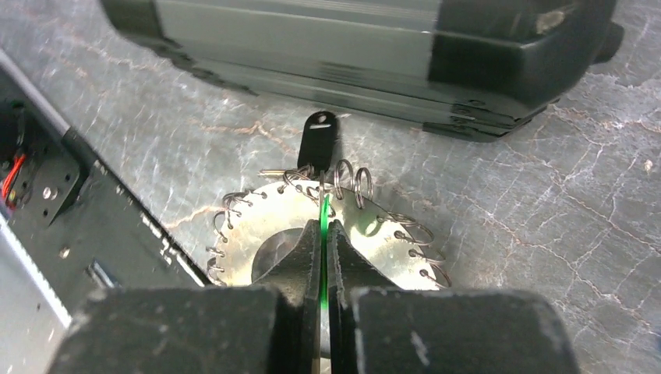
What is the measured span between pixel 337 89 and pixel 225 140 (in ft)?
0.393

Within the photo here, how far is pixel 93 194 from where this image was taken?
0.290 m

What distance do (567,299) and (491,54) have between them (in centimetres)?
14.5

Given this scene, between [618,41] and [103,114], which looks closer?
[618,41]

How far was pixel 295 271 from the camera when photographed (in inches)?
3.48

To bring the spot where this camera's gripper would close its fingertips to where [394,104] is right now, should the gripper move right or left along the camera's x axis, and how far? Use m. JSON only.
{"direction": "right", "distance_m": 0.033}

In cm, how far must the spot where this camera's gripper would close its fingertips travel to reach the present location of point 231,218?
6.6

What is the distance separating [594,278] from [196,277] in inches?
9.85

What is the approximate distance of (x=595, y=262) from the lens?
17.3 centimetres

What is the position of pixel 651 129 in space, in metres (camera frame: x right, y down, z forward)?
(0.162, -0.029, 0.169)

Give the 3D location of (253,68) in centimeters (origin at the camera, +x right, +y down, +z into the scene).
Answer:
(-3.6, -5.8, 16.3)

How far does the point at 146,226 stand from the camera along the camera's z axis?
269 millimetres

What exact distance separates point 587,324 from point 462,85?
0.491 ft

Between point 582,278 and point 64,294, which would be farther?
point 64,294

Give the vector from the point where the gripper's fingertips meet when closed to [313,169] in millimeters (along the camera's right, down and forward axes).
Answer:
(-8, -28, 59)

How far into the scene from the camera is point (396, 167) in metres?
0.209

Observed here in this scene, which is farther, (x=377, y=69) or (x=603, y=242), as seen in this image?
(x=603, y=242)

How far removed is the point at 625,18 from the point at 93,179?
388mm

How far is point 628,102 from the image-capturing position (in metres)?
0.172

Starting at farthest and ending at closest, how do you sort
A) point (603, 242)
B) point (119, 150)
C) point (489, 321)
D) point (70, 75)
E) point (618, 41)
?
point (70, 75), point (119, 150), point (603, 242), point (618, 41), point (489, 321)

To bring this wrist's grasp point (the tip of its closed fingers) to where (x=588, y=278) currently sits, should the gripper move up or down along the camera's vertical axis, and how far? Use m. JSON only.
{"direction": "down", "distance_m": 0.030}

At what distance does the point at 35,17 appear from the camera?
332 millimetres

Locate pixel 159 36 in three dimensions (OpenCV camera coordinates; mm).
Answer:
(-76, -68, 149)

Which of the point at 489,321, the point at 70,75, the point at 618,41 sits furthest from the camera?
the point at 70,75

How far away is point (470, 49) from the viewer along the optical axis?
10.4 centimetres

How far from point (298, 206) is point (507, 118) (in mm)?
105

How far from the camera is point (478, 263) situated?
0.190 metres
